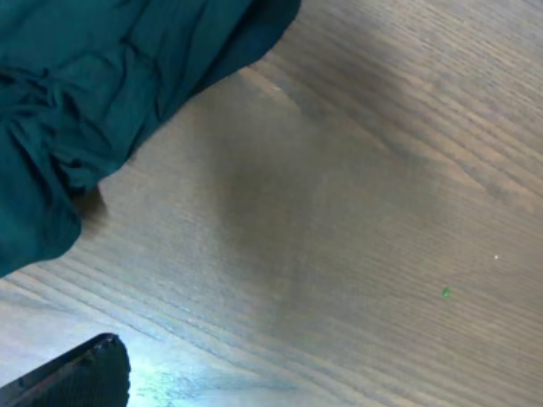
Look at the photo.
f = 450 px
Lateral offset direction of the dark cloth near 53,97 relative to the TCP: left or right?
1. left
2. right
1. left
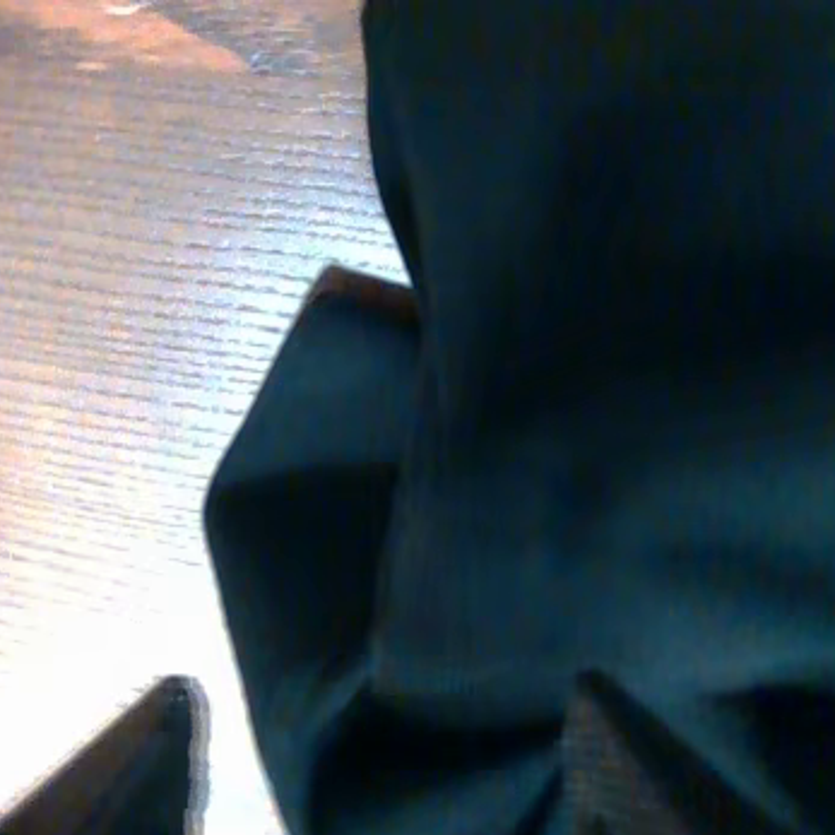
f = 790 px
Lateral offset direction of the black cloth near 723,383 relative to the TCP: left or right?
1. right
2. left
1. right
